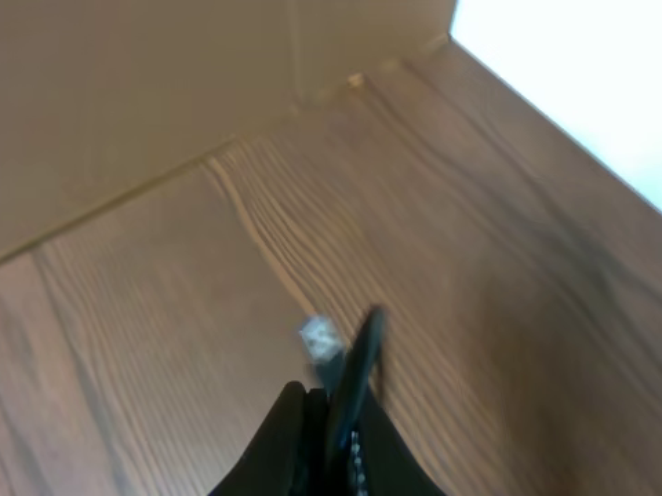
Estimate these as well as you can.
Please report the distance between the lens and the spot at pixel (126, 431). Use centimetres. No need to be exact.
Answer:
37 centimetres from the camera.
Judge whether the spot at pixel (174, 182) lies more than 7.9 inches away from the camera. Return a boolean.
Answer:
true
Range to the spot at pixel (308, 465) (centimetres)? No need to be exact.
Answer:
I'd say 7 centimetres.
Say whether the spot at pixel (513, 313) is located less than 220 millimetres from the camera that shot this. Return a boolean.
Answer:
false
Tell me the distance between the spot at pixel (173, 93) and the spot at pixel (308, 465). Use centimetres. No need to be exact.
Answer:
I'd say 42 centimetres.
